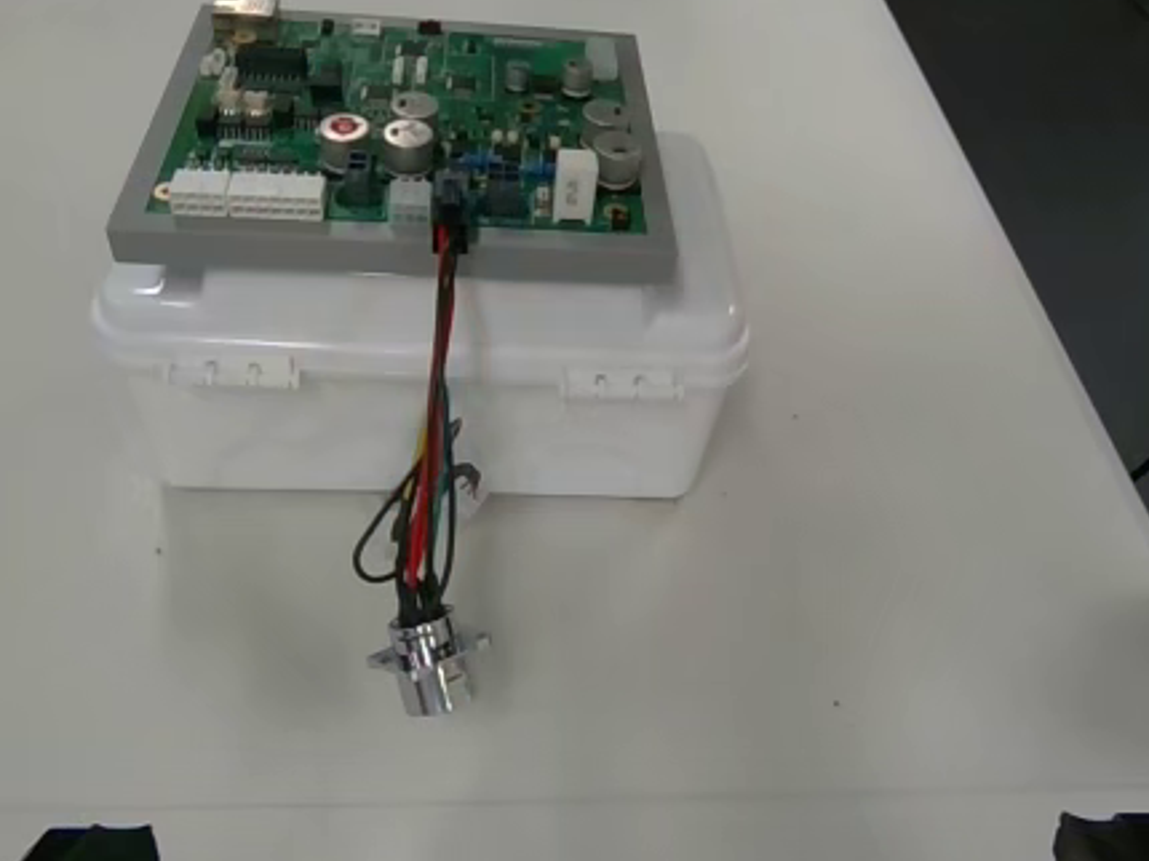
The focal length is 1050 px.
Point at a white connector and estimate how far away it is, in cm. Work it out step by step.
Location: (188, 191)
Edges: (169, 192), (225, 192)
Apparent size = 225 − 169 = 56 px
True size ≈ 1.8 cm
Depth = focal length × true size / apparent size = 1050 × 1.8 / 56 = 33.8 cm
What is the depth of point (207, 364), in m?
0.391
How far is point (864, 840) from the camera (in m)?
0.390
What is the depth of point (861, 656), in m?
0.446
